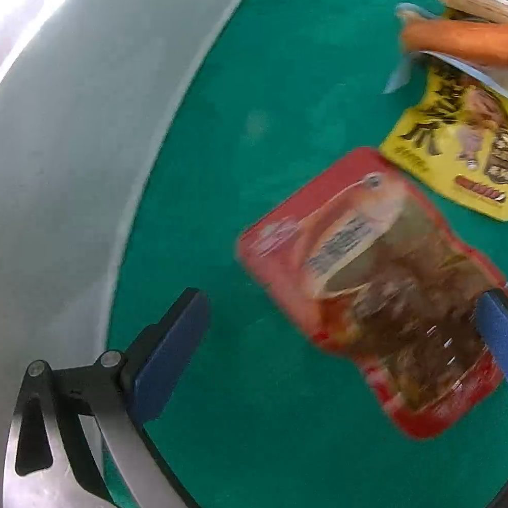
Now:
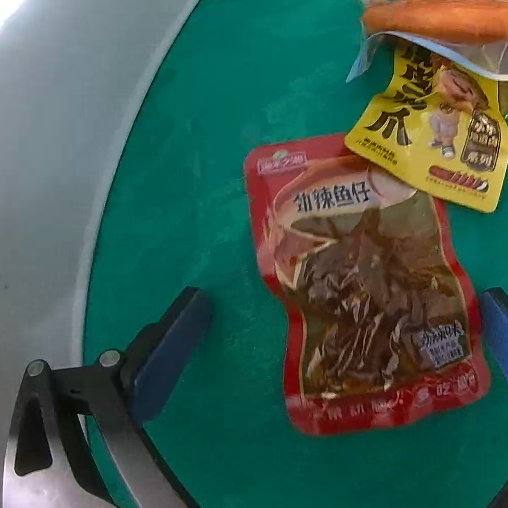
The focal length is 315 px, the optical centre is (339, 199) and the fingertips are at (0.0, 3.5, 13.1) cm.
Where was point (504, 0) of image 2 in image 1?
out of view
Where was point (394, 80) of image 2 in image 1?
[428, 95]
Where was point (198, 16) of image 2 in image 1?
[242, 15]
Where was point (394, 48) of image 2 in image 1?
[428, 64]
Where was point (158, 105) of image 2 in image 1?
[202, 97]
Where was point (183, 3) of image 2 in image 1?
[227, 1]
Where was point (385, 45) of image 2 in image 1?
[421, 61]
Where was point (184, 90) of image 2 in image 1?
[228, 87]
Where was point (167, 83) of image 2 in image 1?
[212, 77]
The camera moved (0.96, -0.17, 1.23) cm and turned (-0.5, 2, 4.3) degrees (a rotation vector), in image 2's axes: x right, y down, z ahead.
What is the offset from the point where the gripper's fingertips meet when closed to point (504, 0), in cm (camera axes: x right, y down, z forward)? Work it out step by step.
In image 1: out of view, so can't triangulate
Depth ≈ 13.6 cm
Right of the camera ≈ 9.5 cm
Down from the camera ≈ -11.5 cm
From the fingertips = (right, down, depth) - fingertips = (9.5, -11.5, 13.6) - (0.0, 3.5, 13.1) = (9.5, -15.0, 0.5) cm
Between the fingers? no
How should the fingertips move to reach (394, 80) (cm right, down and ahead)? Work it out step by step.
In image 1: (428, 95)
Lens distortion: too large to triangulate
Depth ≈ 13.7 cm
Right of the camera ≈ 2.5 cm
Down from the camera ≈ -5.5 cm
From the fingertips = (right, down, depth) - fingertips = (2.5, -5.5, 13.7) - (0.0, 3.5, 13.1) = (2.5, -9.0, 0.6) cm
Between the fingers? no
